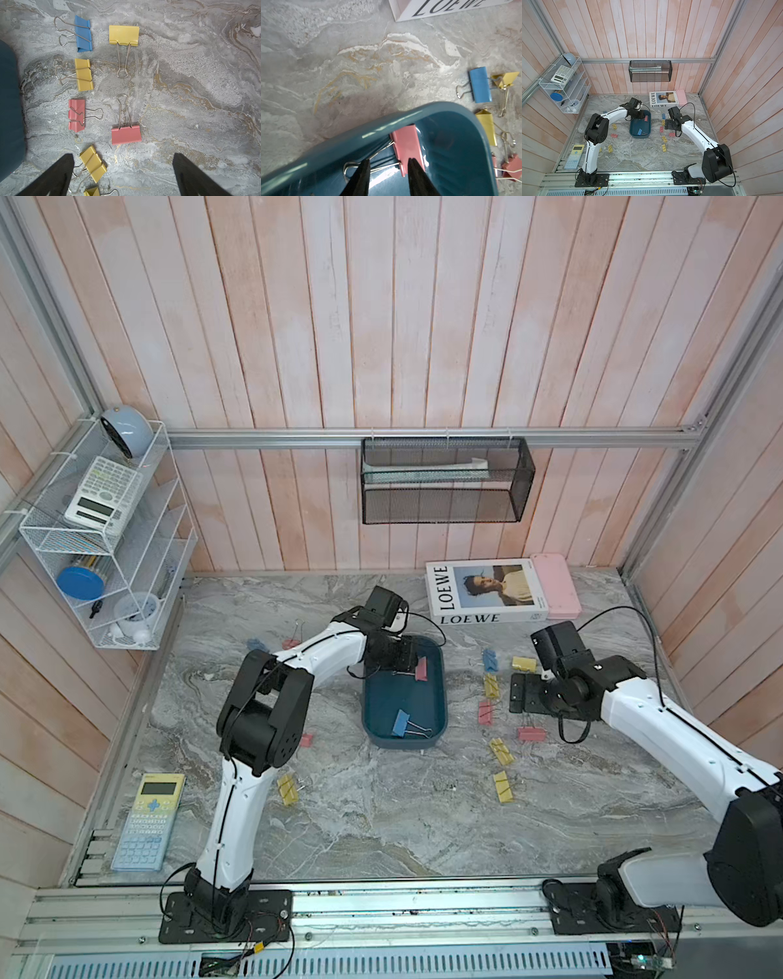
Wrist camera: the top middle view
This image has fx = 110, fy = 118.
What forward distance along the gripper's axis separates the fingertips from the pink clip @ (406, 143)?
Along the gripper's pointing direction, the pink clip @ (406, 143) lies ahead of the fingertips by 1.9 cm.
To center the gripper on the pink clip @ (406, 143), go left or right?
Horizontally, the pink clip @ (406, 143) is offset from the gripper to the right.
